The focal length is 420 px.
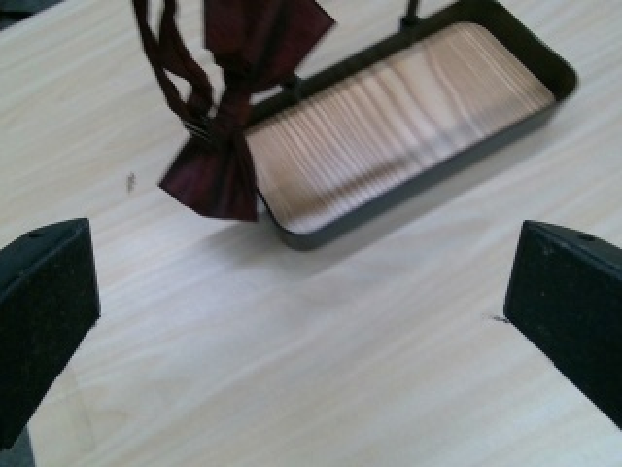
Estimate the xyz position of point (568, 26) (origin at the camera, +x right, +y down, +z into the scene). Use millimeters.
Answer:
(179, -145, 312)

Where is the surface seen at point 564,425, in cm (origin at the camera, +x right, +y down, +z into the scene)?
(12.6, 9.6, 22.2)

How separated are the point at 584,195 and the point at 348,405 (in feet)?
0.61

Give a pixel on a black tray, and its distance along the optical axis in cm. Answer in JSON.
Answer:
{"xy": [403, 191], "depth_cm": 25.2}

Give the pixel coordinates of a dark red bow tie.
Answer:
[236,125]

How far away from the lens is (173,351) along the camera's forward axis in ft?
0.80

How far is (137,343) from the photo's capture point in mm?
247

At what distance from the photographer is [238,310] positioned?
0.25m

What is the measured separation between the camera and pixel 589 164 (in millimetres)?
272

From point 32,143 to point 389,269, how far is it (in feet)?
0.93

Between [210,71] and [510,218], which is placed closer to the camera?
[510,218]

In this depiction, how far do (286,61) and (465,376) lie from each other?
0.18 metres

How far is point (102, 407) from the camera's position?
0.23m

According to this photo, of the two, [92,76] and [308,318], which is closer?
[308,318]

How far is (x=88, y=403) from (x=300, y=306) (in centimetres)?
13.7

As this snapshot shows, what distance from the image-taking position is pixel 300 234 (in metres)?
0.24

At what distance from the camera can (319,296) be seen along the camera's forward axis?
0.25 meters

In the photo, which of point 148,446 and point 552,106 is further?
point 552,106

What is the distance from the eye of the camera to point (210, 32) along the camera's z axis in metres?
0.17
